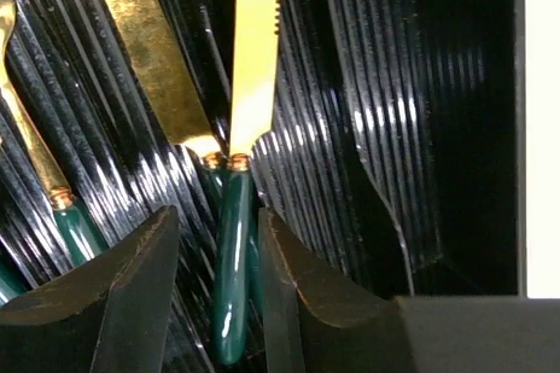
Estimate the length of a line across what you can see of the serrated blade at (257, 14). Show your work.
Real span ≈ 1.5 cm
Endpoints: (235, 13), (279, 15)
Span in the image = sqrt((279 - 235)^2 + (15 - 13)^2) = 44 px
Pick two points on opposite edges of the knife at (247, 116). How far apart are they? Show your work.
Real span ≈ 1.5 cm
Endpoints: (231, 116), (272, 118)
Span in the image = sqrt((272 - 231)^2 + (118 - 116)^2) = 41 px
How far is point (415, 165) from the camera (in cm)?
21.0
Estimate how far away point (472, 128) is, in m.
0.181
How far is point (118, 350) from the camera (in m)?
0.085
